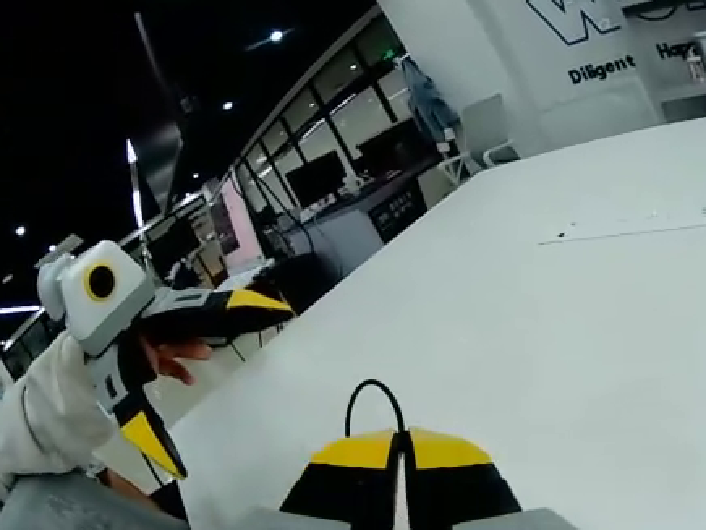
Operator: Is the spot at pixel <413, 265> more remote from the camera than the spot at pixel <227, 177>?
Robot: No.
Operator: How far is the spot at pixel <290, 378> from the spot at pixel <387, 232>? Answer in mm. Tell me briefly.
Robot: About 1863 mm, straight-line.
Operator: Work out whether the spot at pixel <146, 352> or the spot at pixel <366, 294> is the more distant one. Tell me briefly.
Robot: The spot at pixel <366, 294> is more distant.
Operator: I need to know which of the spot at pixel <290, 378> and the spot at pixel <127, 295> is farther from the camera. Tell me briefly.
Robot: That would be the spot at pixel <290, 378>.
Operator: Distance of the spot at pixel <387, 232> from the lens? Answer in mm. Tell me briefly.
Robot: Roughly 2277 mm.
